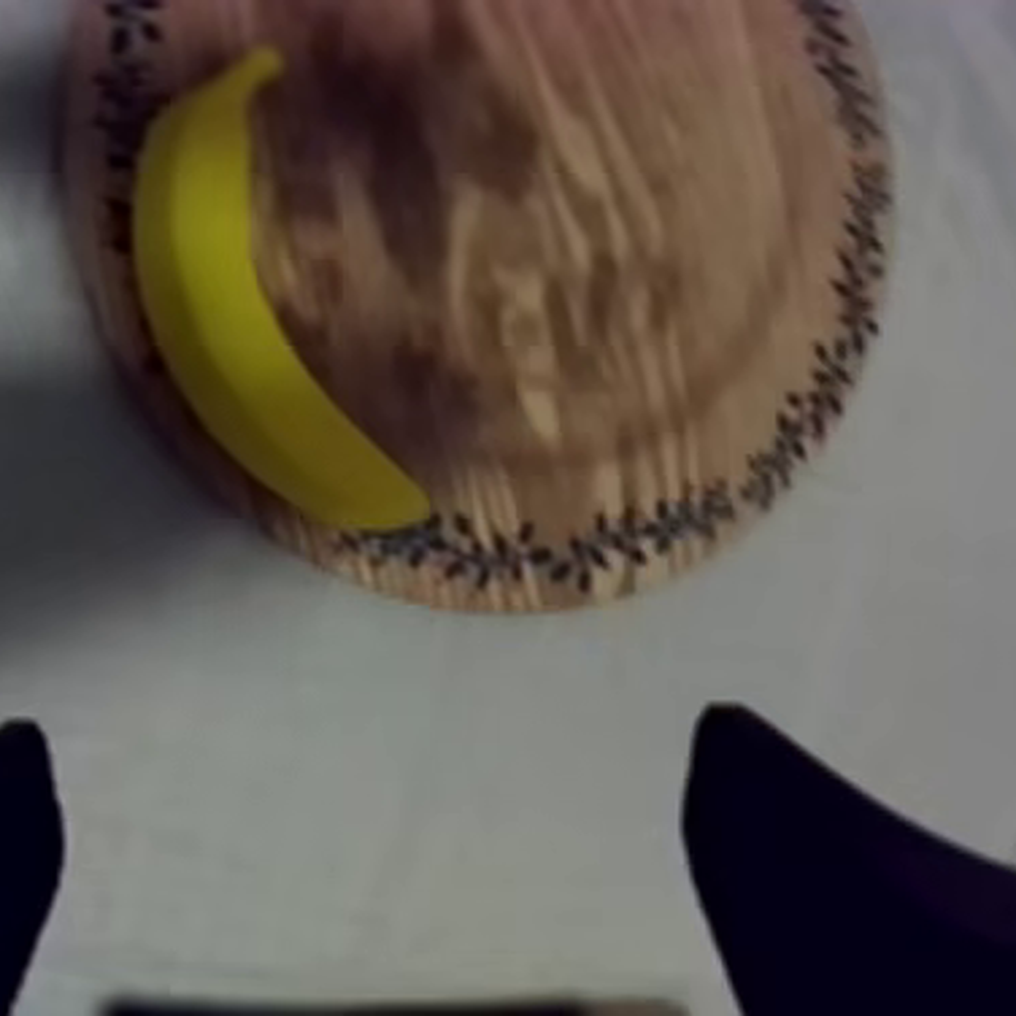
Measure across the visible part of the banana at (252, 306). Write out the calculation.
True size ≈ 12.6 cm
Opposite edges: (183, 97), (325, 525)
Size in pixels = √((325 − 183)² + (525 − 97)²) = 451 px
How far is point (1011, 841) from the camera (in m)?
0.485
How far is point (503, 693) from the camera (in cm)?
36.1
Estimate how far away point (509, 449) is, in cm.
33.8
